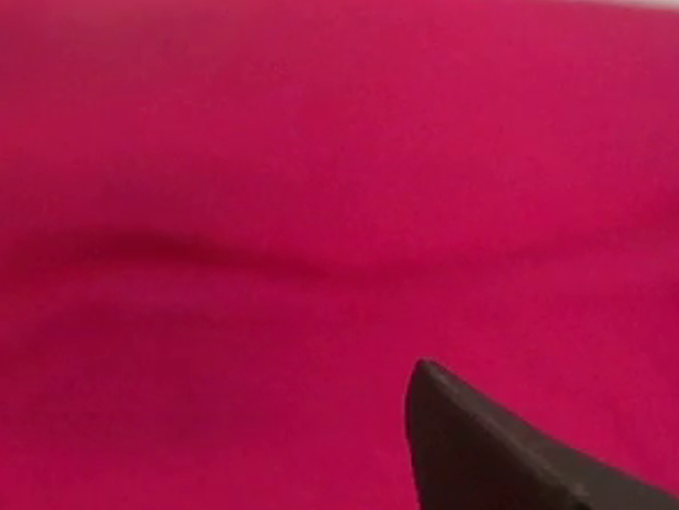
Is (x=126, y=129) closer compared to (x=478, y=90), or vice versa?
(x=126, y=129)

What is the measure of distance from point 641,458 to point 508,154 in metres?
0.14

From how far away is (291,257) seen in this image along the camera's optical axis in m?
0.30

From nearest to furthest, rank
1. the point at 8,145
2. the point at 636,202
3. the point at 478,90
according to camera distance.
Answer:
the point at 8,145 < the point at 478,90 < the point at 636,202

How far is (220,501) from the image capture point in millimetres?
302

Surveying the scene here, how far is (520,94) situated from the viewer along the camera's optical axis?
341 millimetres

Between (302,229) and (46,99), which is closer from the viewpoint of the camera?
(46,99)

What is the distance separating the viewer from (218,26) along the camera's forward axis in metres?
0.29

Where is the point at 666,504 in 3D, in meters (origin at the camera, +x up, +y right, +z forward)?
(-0.025, 0.032, 0.095)

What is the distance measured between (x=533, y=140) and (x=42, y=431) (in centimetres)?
20.3

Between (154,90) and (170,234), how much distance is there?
46 mm

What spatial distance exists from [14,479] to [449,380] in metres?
0.18

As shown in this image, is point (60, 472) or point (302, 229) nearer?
point (60, 472)

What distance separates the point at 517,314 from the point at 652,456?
9.1cm

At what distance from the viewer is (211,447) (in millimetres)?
299

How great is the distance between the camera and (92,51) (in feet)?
0.88

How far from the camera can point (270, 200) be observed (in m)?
0.30

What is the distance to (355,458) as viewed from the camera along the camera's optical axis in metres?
0.32

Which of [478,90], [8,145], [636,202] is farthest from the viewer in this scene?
[636,202]

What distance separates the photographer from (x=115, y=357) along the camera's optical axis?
28.1 cm

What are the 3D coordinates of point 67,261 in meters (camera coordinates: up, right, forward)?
(-0.002, -0.084, 0.269)

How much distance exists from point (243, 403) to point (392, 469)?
64 mm

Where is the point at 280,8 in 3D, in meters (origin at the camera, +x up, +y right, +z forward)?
(0.081, -0.020, 0.297)
